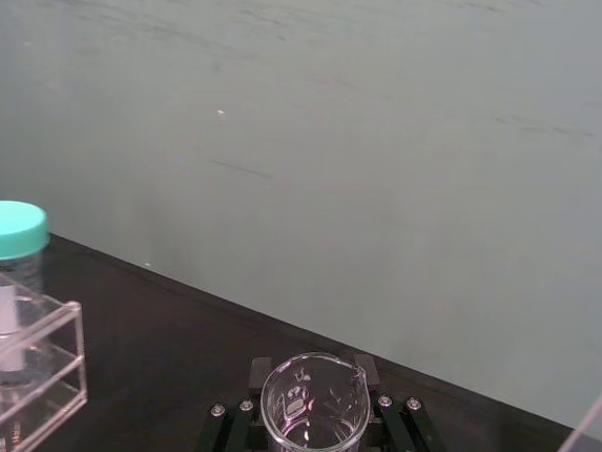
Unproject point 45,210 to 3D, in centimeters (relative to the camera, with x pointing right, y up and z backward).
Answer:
(-56.7, 3.4, -90.5)

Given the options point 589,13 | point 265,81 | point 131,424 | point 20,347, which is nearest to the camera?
point 20,347

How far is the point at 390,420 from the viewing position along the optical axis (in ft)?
0.418

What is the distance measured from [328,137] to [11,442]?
1.764 ft

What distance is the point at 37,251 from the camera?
18.8 cm

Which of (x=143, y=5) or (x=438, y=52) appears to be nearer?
(x=438, y=52)

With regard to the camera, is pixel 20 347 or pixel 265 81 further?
pixel 265 81

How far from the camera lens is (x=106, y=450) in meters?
0.223

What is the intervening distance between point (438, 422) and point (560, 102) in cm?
44.7

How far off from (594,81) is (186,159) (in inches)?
24.09

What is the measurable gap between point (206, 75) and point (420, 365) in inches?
25.44

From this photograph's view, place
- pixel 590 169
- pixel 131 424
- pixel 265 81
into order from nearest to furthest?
pixel 131 424 < pixel 590 169 < pixel 265 81

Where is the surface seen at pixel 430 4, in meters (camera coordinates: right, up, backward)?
(0.165, 0.283, -0.530)

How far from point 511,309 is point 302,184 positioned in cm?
39.7

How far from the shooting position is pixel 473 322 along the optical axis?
2.310 feet

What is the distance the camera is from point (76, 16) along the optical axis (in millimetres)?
692

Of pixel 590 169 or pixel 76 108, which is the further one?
pixel 76 108

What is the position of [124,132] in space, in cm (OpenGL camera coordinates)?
(-32.5, 17.1, -75.6)

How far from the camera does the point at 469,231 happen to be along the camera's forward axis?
638mm

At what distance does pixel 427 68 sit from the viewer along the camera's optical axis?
22.08 inches

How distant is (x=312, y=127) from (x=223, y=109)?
154 millimetres

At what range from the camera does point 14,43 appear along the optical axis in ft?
2.455

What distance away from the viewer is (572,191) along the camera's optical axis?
56.4 centimetres
